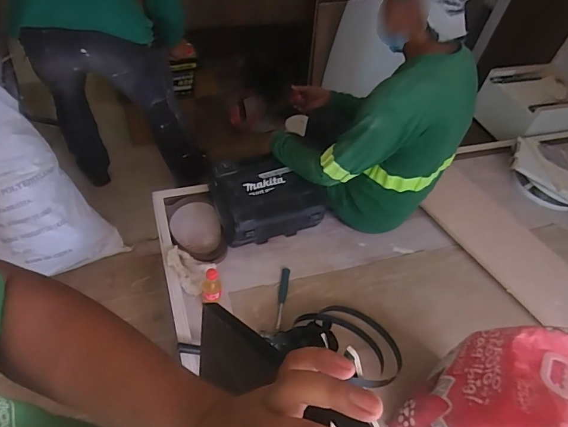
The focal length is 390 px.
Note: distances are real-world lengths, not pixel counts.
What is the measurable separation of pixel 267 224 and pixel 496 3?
1942 millimetres

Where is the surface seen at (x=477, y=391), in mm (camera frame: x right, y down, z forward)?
(383, 354, 786)

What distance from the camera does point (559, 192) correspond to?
4.964ft

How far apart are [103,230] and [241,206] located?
0.653m

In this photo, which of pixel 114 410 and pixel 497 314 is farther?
pixel 497 314

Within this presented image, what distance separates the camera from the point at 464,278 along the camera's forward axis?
1292 mm

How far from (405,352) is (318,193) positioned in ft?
1.770

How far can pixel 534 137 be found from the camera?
178.3cm

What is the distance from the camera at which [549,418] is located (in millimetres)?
640

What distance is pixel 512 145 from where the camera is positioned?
1.685 meters

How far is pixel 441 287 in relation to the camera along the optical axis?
1.262 metres

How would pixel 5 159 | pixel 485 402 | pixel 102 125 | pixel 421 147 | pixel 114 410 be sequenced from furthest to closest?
1. pixel 102 125
2. pixel 5 159
3. pixel 421 147
4. pixel 485 402
5. pixel 114 410

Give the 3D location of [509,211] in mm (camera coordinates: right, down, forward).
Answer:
(852, -6, 1542)

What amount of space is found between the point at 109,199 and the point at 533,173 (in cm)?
187.0

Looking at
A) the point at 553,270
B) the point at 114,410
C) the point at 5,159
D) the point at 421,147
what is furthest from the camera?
the point at 553,270

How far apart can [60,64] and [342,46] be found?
4.078 ft

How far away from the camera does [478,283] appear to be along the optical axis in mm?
1281

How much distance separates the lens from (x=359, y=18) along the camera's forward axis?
177.4cm

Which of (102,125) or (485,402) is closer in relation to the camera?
(485,402)

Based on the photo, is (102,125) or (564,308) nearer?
(564,308)

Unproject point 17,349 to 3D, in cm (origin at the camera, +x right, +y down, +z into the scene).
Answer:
(-21.7, 11.1, 30.2)

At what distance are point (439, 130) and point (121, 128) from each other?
1.429 metres

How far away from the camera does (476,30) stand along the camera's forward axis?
2.344m
